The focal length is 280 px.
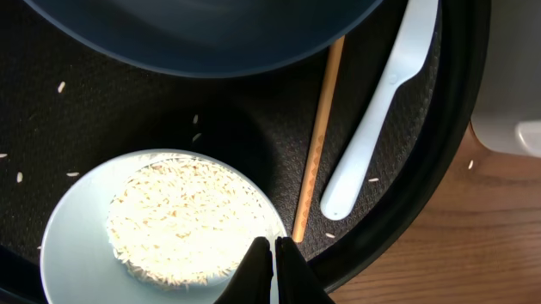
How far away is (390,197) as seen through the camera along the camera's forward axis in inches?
7.36

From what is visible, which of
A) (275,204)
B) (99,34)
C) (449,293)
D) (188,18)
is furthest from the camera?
(449,293)

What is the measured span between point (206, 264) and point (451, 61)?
0.646 ft

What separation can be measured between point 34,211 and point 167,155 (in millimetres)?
95

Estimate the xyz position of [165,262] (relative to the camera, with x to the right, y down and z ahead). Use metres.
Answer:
(-0.065, 0.069, 0.173)

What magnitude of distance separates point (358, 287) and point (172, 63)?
0.194 metres

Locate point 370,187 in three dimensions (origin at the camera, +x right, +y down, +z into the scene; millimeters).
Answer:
(67, 24, 186)

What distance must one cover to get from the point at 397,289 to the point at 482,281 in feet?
0.223

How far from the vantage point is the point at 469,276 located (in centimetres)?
21.0

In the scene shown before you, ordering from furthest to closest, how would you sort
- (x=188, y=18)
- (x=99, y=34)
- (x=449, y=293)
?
(x=449, y=293), (x=188, y=18), (x=99, y=34)

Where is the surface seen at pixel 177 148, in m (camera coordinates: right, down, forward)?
(-0.057, -0.002, 0.173)

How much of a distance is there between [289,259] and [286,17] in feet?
0.431

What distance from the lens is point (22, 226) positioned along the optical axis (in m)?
0.172

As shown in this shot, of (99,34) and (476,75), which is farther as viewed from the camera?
(476,75)

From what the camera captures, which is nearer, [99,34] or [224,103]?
[99,34]

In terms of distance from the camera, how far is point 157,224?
6.50 inches

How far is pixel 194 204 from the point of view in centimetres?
16.2

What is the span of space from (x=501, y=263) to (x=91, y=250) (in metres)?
0.285

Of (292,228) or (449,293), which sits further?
(449,293)

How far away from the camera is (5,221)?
0.171m

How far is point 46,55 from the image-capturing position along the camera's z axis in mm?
158

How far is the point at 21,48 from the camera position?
15.7 cm

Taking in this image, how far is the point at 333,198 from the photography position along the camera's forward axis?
0.178 meters
